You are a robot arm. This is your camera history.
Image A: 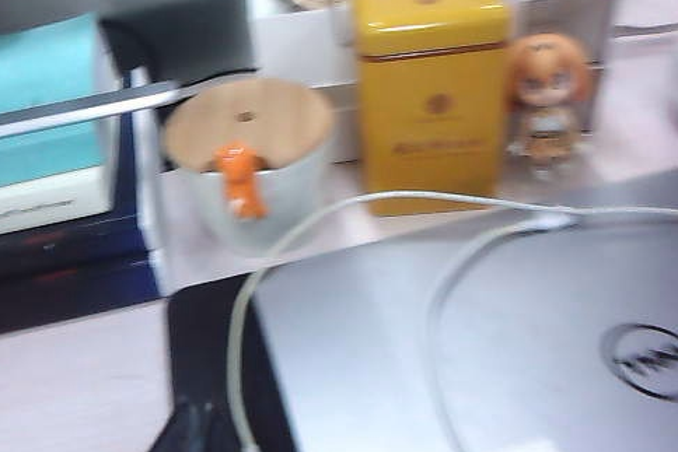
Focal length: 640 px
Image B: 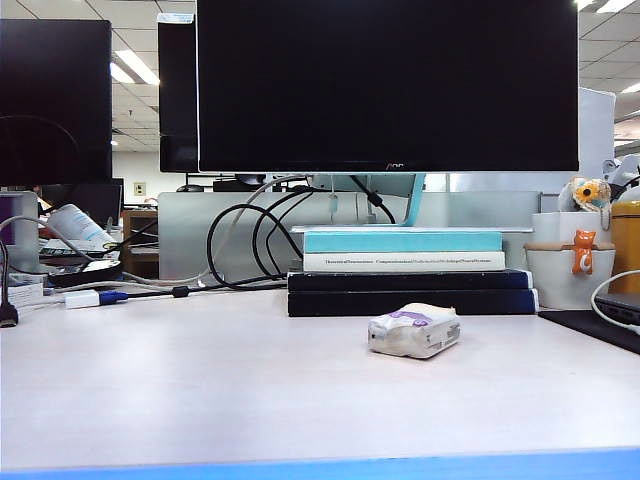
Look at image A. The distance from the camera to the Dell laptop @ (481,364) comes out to 0.291 m.
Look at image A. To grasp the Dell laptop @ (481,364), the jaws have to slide right.
